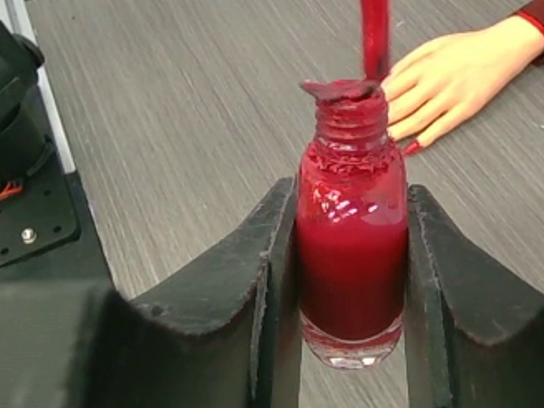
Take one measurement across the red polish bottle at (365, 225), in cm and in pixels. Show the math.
Physical size ≈ 1.9 cm
Edges: (296, 225), (407, 225)
Size in the image = 407 − 296 = 111 px
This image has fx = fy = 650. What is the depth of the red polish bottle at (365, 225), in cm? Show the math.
Depth = focal length × physical size ÷ size in the image = 650 × 1.9 ÷ 111 = 11.1 cm
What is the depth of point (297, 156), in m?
0.55
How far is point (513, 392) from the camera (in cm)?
4.8
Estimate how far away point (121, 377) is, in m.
0.04
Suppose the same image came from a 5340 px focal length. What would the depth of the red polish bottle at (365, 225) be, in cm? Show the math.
Depth = focal length × physical size ÷ size in the image = 5340 × 1.9 ÷ 111 = 91.4 cm
